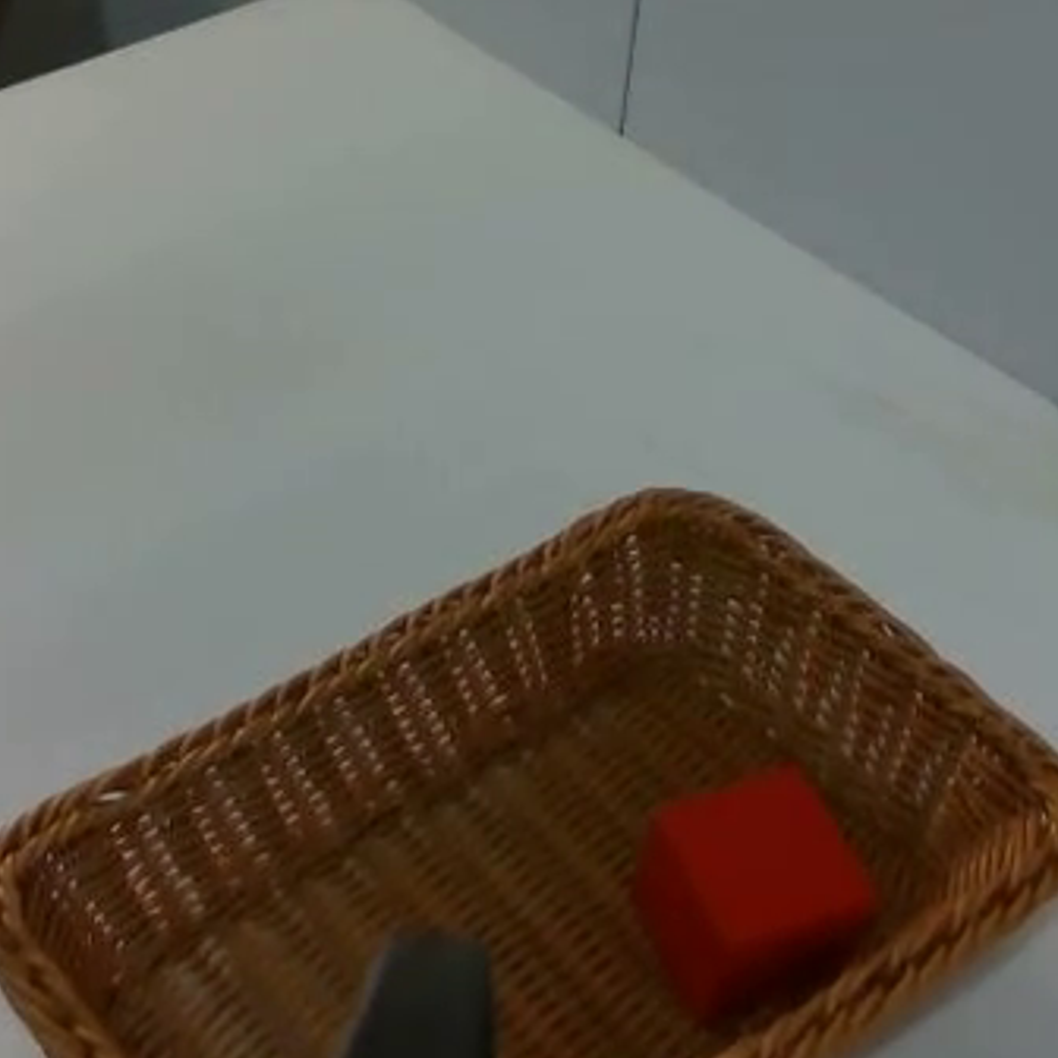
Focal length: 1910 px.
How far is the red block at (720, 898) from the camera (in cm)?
58.6
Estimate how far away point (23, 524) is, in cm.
73.9
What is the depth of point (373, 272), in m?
0.879
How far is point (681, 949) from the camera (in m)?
0.568
